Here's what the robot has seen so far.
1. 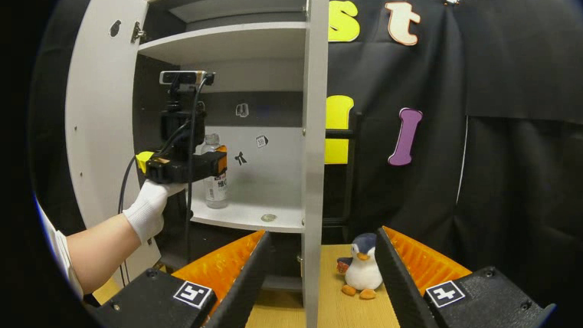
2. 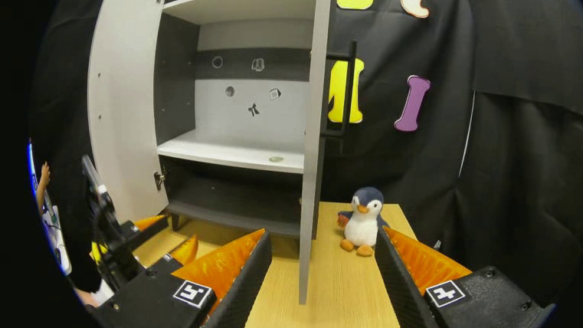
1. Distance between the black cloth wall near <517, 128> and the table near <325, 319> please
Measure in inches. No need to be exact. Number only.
42
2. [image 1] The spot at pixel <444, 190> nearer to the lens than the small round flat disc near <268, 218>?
no
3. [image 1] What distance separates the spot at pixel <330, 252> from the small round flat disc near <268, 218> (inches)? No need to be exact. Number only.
19
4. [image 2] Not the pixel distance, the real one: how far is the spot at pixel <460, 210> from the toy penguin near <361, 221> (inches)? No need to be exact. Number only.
32
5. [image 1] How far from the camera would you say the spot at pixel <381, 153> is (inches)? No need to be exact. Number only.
38
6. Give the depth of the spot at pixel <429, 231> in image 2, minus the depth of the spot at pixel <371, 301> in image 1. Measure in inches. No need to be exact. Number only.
25
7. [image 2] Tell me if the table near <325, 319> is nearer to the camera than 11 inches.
no
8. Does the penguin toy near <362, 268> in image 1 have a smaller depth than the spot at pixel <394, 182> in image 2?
yes
